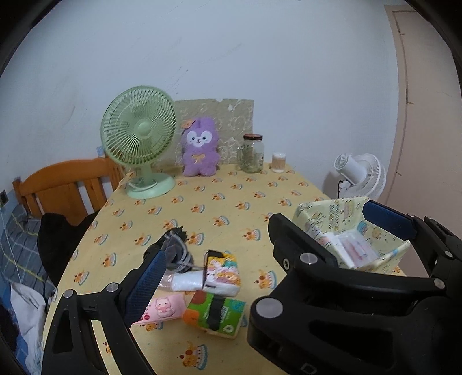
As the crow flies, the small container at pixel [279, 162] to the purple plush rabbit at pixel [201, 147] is 30 cm.
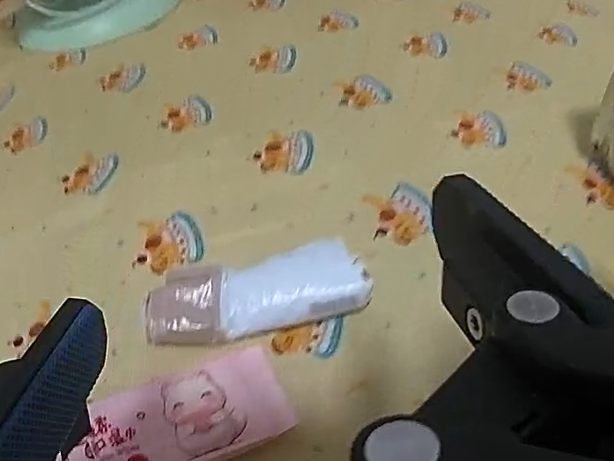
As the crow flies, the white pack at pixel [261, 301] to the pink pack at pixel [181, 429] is 6 cm.
